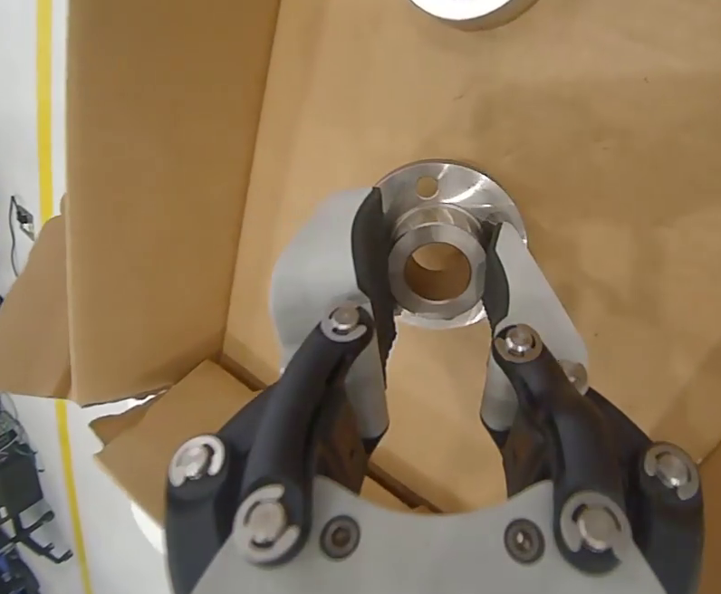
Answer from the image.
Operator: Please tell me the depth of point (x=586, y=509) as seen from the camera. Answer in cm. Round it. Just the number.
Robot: 6
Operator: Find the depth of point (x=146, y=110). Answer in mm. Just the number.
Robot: 155
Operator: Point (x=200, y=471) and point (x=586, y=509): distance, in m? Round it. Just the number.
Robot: 0.06
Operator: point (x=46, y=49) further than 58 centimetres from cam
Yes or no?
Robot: Yes
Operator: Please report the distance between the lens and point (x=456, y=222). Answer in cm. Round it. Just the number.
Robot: 12
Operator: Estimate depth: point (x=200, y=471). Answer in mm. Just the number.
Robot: 80
